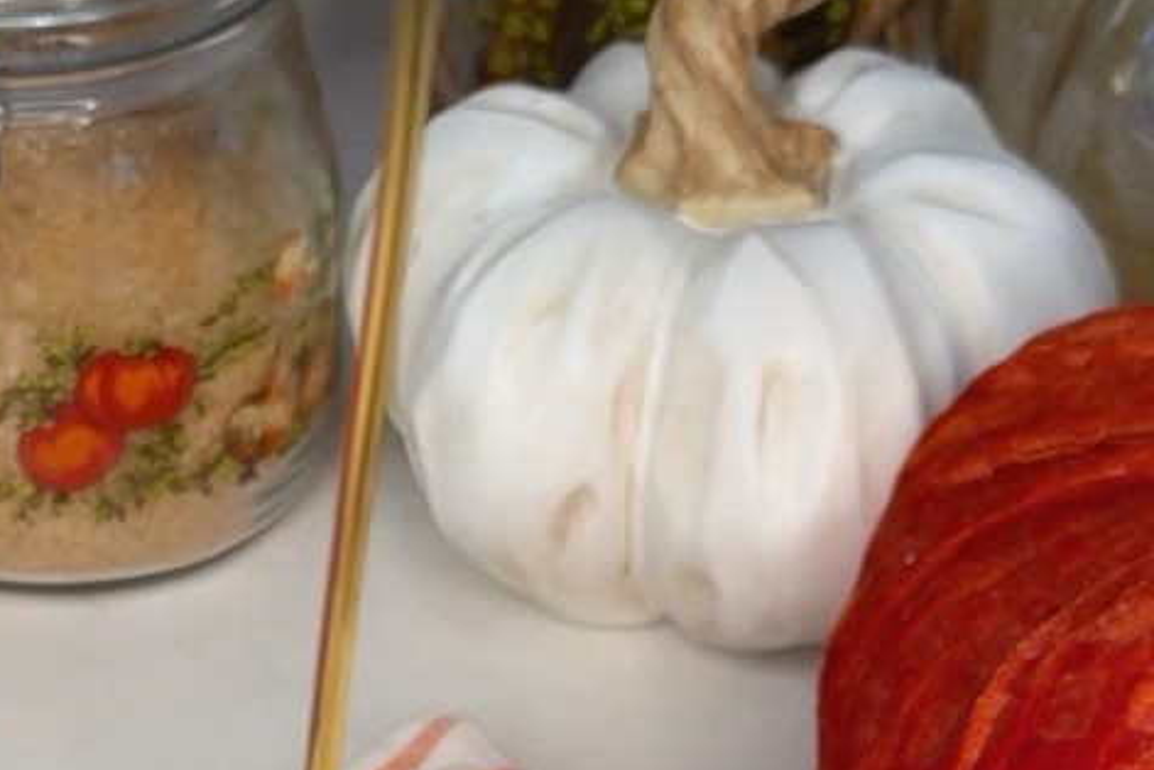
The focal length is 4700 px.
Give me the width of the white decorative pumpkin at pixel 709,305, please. 0.109 metres, roughly.
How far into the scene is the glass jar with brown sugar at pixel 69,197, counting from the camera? Estimated at 0.781 metres.
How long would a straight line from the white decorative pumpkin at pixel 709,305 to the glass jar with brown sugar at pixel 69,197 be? I get 0.108 metres.
